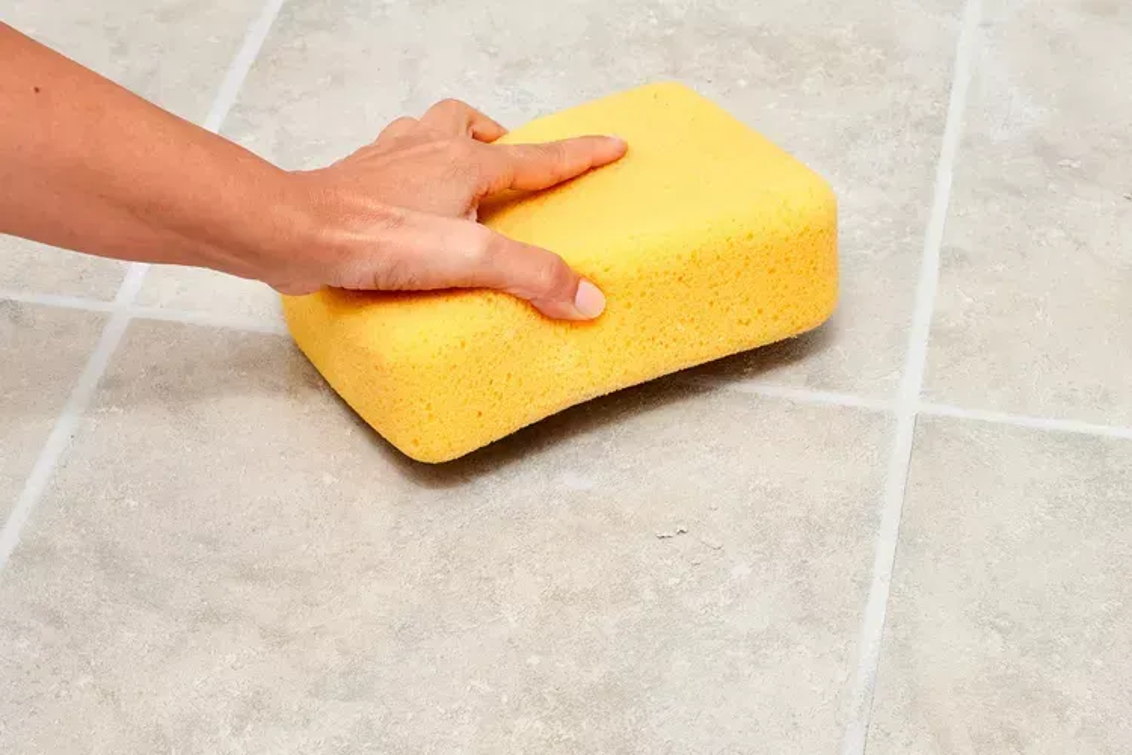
Find the distance between the rectangular sponge at pixel (624, 233) and the camera.
Roughly 28.6 inches
Along whichever side is longest, how long is the rectangular sponge at pixel (624, 233)?
Roughly 6.9 inches
